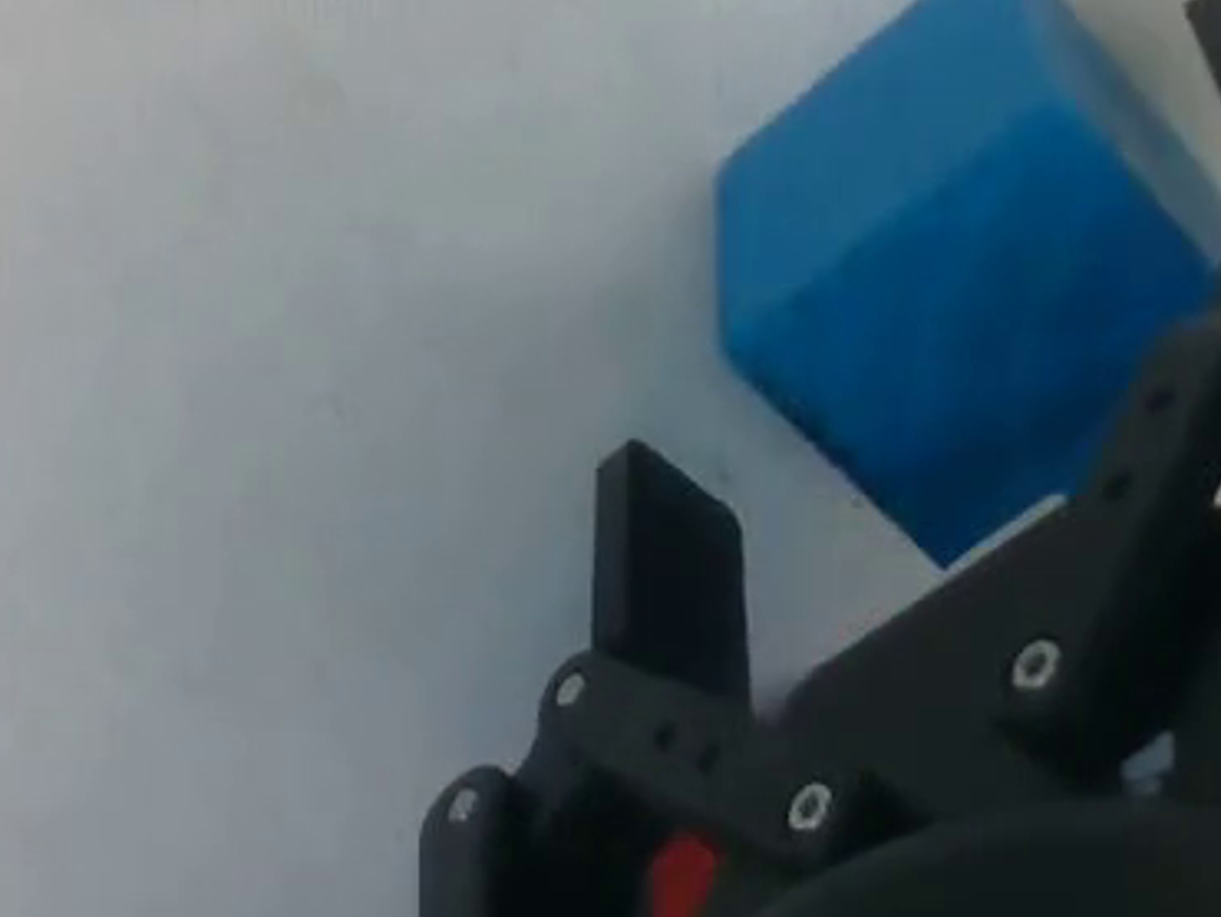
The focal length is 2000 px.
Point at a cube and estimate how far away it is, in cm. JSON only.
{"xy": [968, 295], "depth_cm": 23.4}
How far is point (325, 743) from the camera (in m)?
0.337
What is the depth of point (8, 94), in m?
0.273
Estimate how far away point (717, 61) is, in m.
0.265
